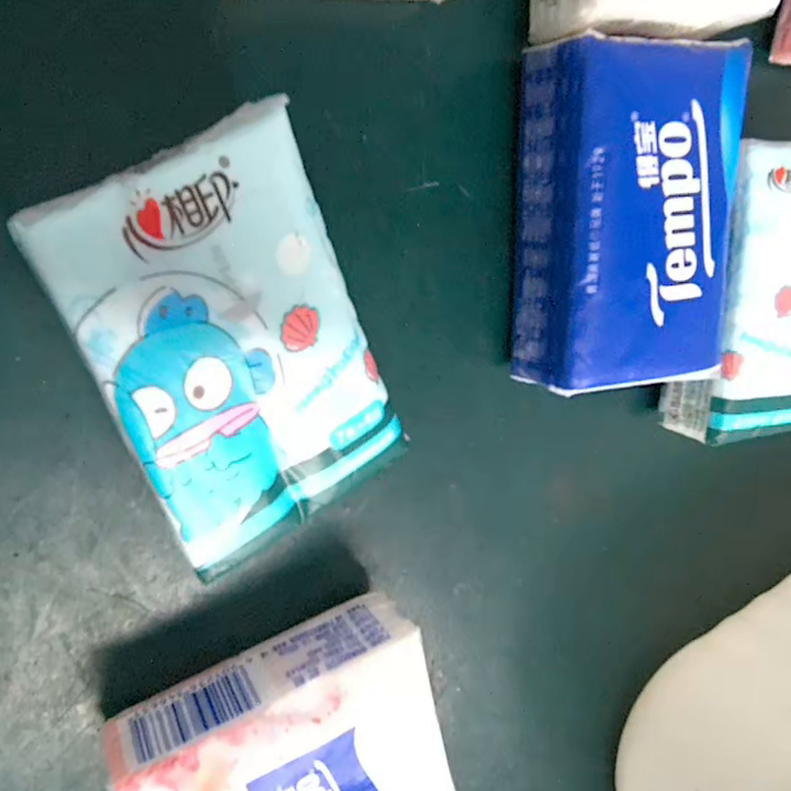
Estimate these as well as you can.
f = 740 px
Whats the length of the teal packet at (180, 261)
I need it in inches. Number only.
2.7
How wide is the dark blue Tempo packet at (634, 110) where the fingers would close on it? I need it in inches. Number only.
1.9
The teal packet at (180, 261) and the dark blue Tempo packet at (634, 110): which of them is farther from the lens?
dark blue Tempo packet
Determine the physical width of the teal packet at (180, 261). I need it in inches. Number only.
1.9
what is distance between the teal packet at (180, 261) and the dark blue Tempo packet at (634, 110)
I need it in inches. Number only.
4.1
